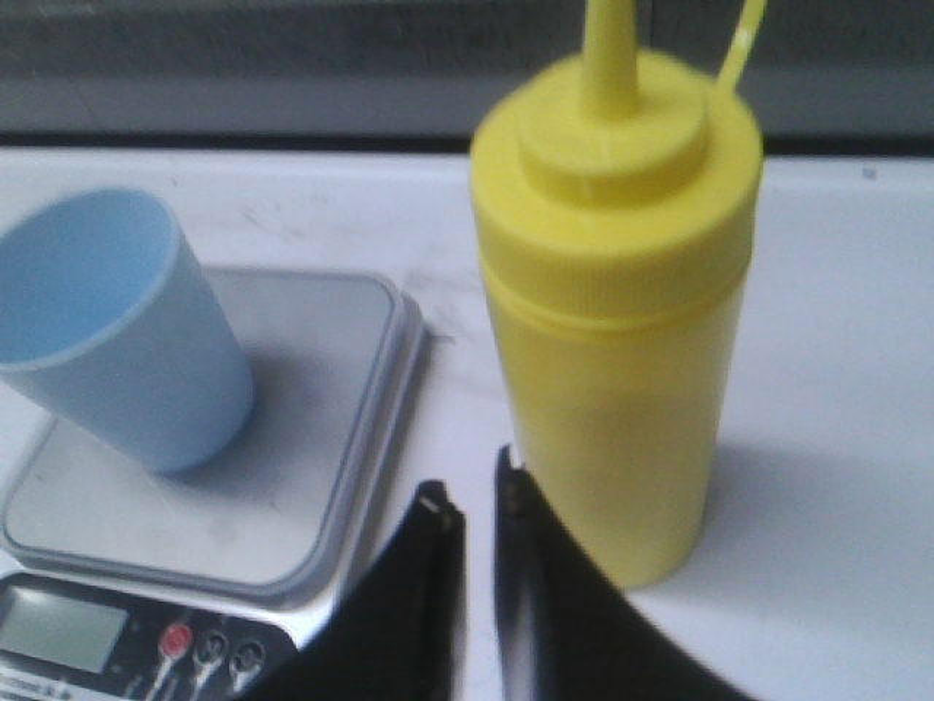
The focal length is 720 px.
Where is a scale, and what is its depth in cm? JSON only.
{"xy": [164, 587], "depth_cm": 25.9}
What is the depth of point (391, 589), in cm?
8.0
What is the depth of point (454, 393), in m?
0.322
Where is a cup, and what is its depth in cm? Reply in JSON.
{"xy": [118, 342], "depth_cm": 20.8}
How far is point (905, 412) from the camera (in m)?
0.282
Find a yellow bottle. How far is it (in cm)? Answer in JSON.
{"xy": [618, 167], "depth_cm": 13.4}
